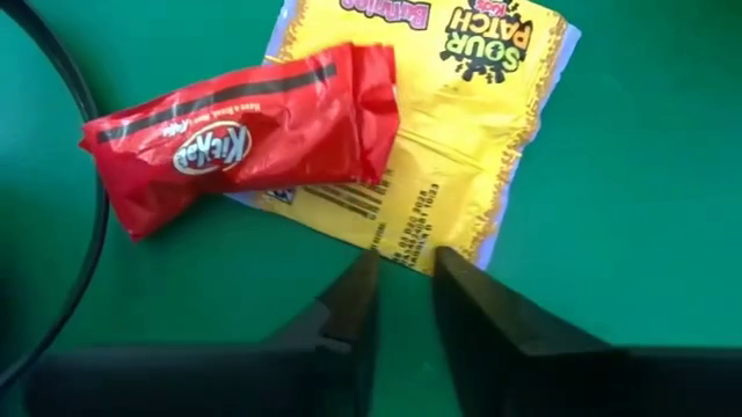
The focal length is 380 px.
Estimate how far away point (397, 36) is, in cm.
10.5
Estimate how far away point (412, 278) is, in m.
0.103
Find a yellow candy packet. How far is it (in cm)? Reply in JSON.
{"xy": [462, 155], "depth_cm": 10.2}
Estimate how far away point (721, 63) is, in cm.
11.0
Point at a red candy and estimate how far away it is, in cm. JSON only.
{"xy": [286, 125], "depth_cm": 9.2}
